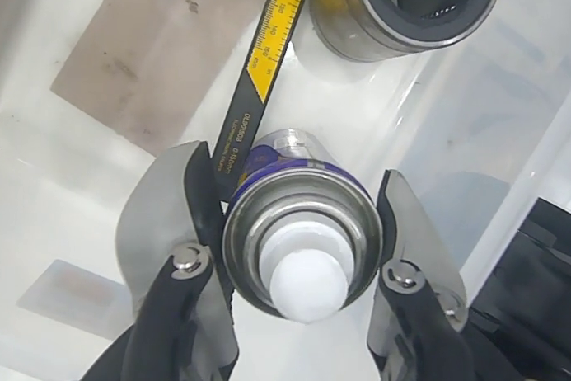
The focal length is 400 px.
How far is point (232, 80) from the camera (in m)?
0.18
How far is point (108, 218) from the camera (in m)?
0.19
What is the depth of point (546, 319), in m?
0.69
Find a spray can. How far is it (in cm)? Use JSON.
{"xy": [302, 228], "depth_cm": 10.4}
